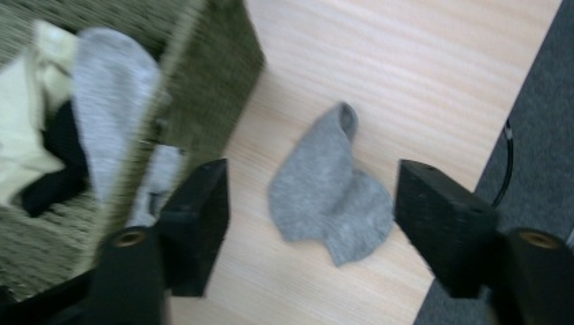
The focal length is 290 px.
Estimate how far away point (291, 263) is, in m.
0.239
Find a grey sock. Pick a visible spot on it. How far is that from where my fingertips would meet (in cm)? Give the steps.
Where the fingertips would meet: at (309, 185), depth ≈ 11.2 cm
Grey sock: at (329, 202), depth ≈ 21.4 cm
Forward = object depth - fingertip depth = 21.4 - 11.2 = 10.2 cm
Right of the fingertips ≈ 2.3 cm
Down from the fingertips ≈ 2.0 cm
Total distance = √(forward² + right² + down²) = √(10.2² + 2.3² + 2.0²) = 10.6 cm
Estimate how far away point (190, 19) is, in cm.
12.2
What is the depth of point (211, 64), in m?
0.154
